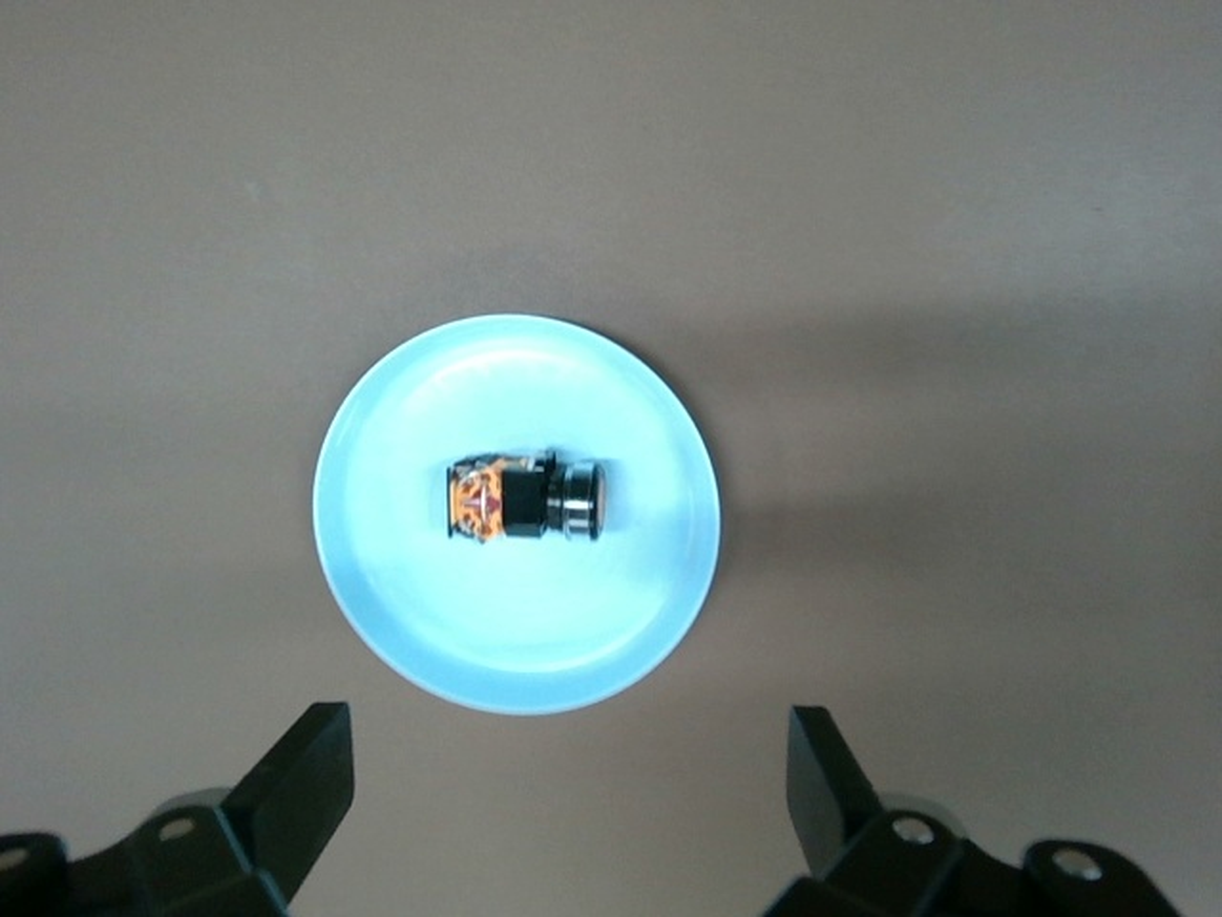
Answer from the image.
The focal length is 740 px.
Operator: Width of the blue plate please. Reply in plain English.
Robot: The blue plate has a width of 0.184 m.
Operator: What's the distance to the blue plate from the camera position? Reply in plain English.
Robot: Along the camera's viewing axis, the blue plate is 0.357 m out.
